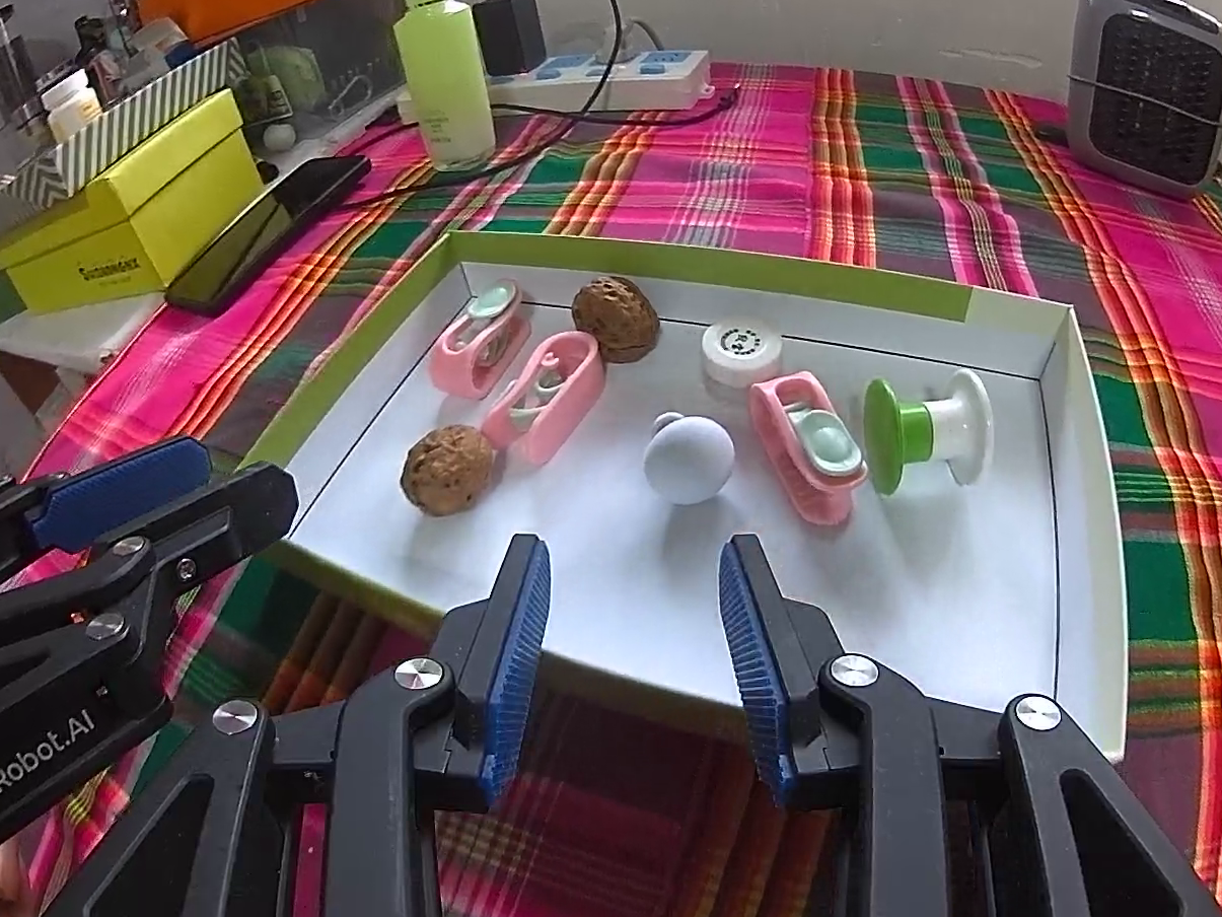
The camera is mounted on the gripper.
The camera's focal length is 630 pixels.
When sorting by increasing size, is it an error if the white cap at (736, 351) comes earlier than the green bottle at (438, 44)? No.
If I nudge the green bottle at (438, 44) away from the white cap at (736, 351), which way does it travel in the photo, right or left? Left.
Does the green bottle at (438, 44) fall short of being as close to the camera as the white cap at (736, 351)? Yes.
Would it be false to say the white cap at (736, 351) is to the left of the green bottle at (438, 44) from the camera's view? Yes.
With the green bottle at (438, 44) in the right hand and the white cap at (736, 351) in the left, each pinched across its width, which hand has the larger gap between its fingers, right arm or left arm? Right arm.
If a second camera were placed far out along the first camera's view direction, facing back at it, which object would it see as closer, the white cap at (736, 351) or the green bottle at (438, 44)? The green bottle.
